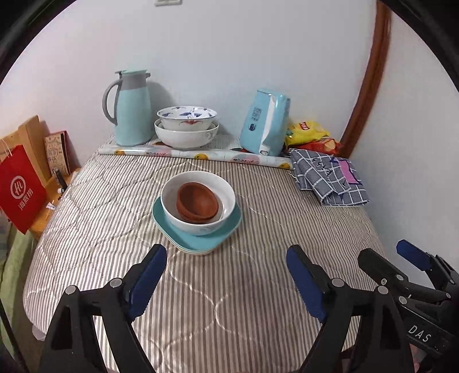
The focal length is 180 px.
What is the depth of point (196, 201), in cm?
30.3
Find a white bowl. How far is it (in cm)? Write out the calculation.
Position in the image: (219, 185)
Endpoints: (164, 185), (228, 217)
Apparent span = √((228 - 164)² + (217 - 185)²) = 72 px
True span ≈ 12.0 cm
Distance from the camera = focal length · true span / apparent span = 180 · 12.0 / 72 = 30.0 cm
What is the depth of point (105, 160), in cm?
42.3
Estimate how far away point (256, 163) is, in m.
0.500
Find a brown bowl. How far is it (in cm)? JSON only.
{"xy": [196, 205], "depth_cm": 30.2}
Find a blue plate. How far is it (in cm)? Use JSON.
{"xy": [198, 245], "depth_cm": 27.3}
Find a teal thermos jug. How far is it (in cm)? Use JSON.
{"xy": [131, 119], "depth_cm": 42.7}
